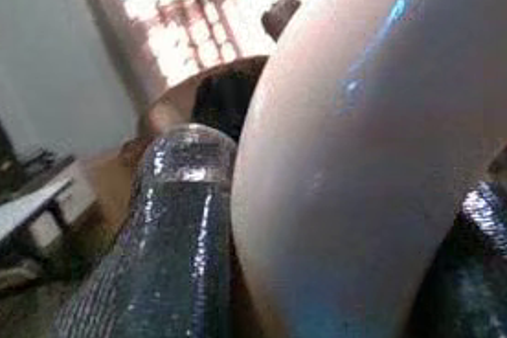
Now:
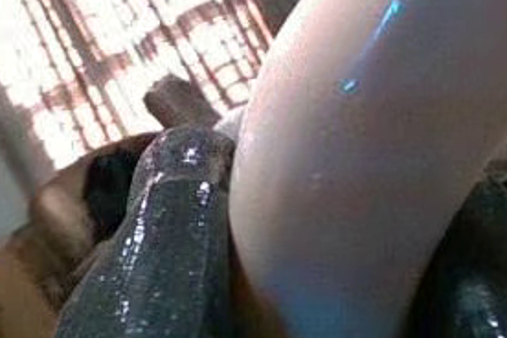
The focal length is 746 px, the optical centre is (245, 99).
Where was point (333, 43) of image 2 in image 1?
moved
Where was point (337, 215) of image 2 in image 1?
moved
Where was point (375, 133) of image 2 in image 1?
moved
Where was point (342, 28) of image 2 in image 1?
moved
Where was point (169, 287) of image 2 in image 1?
on the gripper
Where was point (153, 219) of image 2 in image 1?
on the gripper
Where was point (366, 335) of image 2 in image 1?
on the gripper
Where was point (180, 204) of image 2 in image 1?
on the gripper
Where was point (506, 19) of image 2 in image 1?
on the gripper
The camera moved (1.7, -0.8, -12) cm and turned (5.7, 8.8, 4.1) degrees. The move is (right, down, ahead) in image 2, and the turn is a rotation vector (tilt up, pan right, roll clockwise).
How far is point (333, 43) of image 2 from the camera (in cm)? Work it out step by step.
In image 1: it moved, so can't triangulate
Depth by eye: about 6.5 cm
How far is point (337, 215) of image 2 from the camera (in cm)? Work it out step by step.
In image 1: it moved, so can't triangulate
Depth by eye: about 6.4 cm
